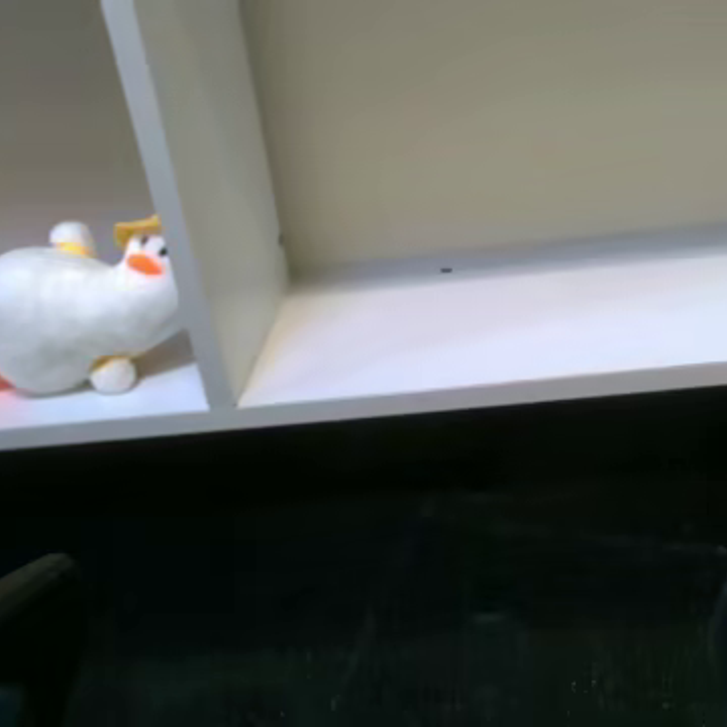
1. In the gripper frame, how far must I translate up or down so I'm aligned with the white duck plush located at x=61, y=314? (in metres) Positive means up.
-0.056
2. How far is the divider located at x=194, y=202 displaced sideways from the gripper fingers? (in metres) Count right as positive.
-0.094
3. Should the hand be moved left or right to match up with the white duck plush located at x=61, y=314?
left
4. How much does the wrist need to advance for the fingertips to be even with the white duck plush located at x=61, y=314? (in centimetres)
22.2
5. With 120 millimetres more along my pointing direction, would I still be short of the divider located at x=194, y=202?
yes
